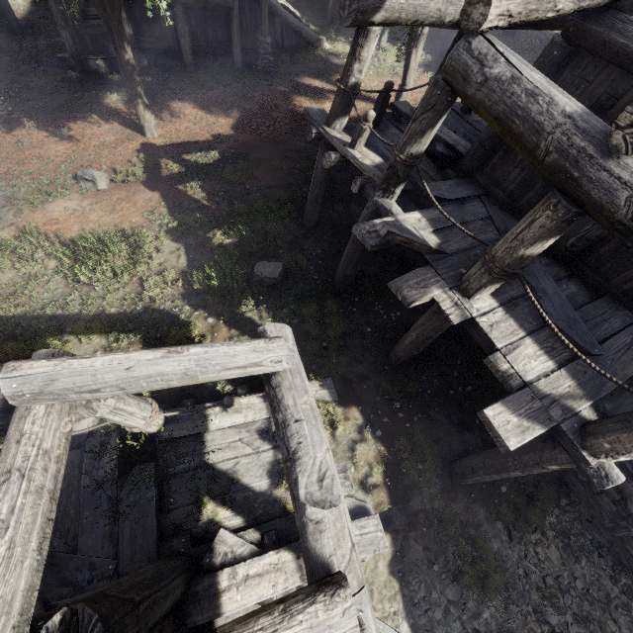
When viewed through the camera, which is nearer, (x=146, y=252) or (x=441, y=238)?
(x=441, y=238)

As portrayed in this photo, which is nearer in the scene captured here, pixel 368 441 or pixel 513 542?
pixel 368 441

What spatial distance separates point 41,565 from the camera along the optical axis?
7.48 feet

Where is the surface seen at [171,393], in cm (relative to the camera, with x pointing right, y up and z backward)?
(-273, -145, -597)

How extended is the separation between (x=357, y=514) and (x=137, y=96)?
1309 centimetres

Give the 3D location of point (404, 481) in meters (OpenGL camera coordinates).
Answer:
(1.56, -2.94, -5.65)

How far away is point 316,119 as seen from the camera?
681 centimetres

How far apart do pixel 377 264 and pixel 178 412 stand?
5990 millimetres

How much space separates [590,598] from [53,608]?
28.7 ft

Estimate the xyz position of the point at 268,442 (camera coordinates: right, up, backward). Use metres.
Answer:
(-0.85, -2.23, -5.61)

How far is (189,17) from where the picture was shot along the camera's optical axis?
14.8m

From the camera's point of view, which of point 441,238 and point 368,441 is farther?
point 368,441

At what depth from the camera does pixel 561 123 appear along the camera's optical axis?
3.05 meters

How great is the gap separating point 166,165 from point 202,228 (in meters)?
3.44

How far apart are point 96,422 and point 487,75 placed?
7394mm

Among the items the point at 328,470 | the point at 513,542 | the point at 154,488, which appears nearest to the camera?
the point at 328,470

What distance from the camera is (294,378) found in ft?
12.5

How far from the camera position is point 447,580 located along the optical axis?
5.52 m

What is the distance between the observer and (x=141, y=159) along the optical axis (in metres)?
10.4

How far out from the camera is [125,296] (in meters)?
7.27

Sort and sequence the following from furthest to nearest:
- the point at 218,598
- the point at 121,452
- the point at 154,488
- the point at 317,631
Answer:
the point at 121,452, the point at 154,488, the point at 218,598, the point at 317,631

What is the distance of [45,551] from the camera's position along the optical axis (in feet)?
7.71

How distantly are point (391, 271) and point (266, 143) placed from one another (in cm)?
714
